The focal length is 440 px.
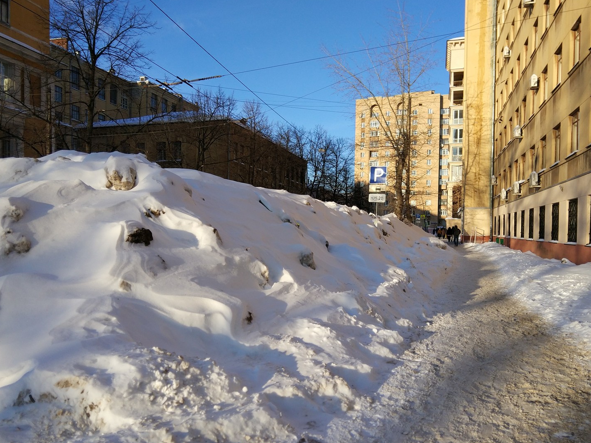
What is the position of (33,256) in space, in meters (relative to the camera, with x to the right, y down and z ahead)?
(-2.68, 0.36, 4.47)

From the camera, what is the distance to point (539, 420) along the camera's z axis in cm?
330

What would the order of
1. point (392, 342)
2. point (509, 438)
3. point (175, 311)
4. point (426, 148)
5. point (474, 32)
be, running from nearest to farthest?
point (509, 438), point (175, 311), point (392, 342), point (474, 32), point (426, 148)

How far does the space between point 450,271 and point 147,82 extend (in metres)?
12.0

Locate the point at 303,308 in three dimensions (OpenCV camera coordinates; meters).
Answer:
(0.09, 1.05, 5.26)

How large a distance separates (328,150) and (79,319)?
43.0 m

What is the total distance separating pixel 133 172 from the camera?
20.9ft

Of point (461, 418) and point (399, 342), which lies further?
point (399, 342)

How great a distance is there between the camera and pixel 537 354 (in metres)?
4.98

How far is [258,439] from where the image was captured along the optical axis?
112 inches

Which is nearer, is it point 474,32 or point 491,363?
point 491,363

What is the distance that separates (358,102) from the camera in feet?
104

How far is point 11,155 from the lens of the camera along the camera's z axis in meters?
25.6

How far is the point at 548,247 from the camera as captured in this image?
1792cm

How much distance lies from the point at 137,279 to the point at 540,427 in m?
3.67

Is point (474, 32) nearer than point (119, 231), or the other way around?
point (119, 231)

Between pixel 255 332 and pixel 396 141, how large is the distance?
22141mm

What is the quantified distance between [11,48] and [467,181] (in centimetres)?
3383

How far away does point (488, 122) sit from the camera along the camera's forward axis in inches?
1447

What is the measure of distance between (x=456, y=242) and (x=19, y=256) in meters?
32.2

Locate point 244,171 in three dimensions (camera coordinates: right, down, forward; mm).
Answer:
(-4271, -4221, 36835)

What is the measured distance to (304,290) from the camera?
5.65 meters

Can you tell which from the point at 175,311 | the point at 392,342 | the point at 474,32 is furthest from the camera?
the point at 474,32
